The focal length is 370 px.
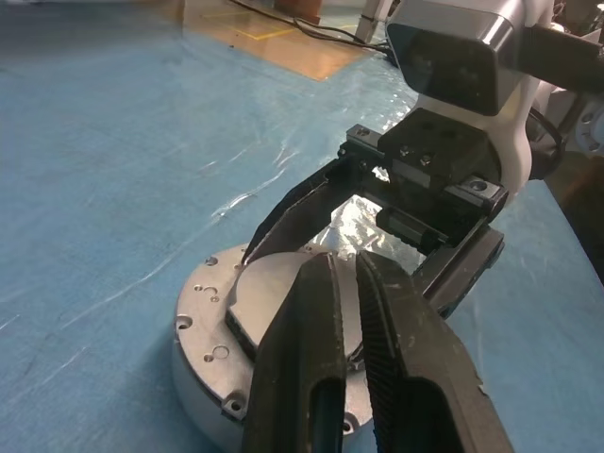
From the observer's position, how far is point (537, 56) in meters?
0.113

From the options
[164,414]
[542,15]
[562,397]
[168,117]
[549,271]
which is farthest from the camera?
[168,117]

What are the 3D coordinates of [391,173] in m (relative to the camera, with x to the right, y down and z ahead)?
(0.038, -0.025, 0.163)

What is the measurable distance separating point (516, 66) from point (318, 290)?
0.337 feet

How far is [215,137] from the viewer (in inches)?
12.81

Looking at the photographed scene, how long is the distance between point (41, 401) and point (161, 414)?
4.2cm

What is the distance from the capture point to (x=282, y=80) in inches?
19.92

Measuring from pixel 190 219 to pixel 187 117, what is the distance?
15.3cm

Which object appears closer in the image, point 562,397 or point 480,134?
point 480,134

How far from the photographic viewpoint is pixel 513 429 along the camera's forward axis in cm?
17.1

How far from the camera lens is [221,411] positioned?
0.118m

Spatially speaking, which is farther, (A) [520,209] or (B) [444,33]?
(A) [520,209]

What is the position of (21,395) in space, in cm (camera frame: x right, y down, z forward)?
(-10.0, 5.9, 13.0)

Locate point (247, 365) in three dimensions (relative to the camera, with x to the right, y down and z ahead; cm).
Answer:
(-1.9, 4.6, 12.6)

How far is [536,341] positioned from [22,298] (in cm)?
27.2

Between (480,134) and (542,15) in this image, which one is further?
(480,134)

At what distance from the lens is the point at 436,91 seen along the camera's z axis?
141mm

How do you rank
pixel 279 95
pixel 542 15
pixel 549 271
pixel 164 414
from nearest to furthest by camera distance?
pixel 542 15 → pixel 164 414 → pixel 549 271 → pixel 279 95

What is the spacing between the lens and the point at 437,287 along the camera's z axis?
0.410 feet

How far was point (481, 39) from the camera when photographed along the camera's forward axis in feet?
0.349

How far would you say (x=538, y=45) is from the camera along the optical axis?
4.39 inches

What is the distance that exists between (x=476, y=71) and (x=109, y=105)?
310 mm

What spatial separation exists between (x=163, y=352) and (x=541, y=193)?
1.454 ft
